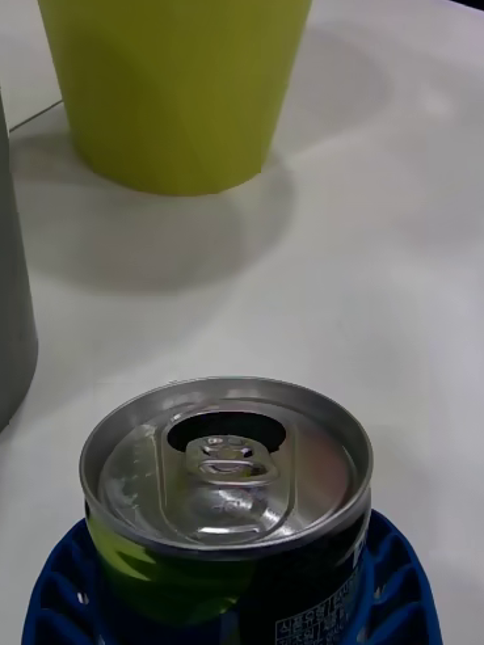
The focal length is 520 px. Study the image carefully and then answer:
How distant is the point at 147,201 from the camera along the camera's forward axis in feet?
1.197

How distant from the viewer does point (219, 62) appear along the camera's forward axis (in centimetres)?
29.7

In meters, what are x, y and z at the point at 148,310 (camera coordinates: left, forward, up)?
(0.055, 0.303, 0.007)

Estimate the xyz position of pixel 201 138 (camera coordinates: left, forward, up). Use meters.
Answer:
(0.026, 0.337, 0.119)

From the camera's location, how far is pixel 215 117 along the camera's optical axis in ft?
1.077

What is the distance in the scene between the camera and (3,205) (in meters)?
0.190

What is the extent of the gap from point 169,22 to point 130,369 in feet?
0.601

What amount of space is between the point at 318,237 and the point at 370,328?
0.270ft

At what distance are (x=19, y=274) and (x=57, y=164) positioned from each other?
18.8 cm

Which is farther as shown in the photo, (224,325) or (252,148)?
(252,148)

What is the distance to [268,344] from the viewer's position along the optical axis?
0.299 meters

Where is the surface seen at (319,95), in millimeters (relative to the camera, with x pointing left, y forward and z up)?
(-73, 492, 213)

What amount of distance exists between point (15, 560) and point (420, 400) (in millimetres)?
217

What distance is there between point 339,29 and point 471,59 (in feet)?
0.500

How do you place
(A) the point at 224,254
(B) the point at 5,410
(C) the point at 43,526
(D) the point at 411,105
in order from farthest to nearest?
1. (D) the point at 411,105
2. (A) the point at 224,254
3. (B) the point at 5,410
4. (C) the point at 43,526

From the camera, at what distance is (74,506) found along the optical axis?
227 millimetres

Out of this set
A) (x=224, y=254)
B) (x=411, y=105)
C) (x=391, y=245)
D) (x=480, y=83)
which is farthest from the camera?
(x=480, y=83)

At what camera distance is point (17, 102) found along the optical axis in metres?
0.422

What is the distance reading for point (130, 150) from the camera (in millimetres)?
345

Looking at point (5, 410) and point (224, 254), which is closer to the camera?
point (5, 410)

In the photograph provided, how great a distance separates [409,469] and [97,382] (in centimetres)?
16.7

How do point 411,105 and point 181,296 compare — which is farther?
point 411,105

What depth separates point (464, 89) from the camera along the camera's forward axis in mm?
539
